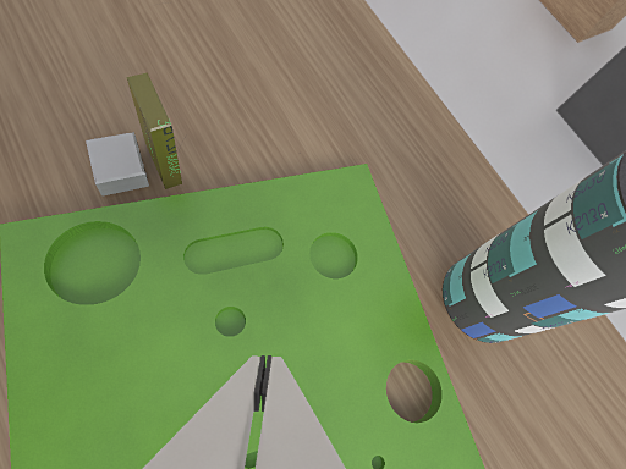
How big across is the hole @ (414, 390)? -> roughly 3 cm
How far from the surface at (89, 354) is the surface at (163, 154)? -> roughly 10 cm
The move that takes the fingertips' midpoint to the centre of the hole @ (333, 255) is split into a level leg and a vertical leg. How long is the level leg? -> roughly 8 cm
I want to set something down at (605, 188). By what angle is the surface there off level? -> roughly 90 degrees
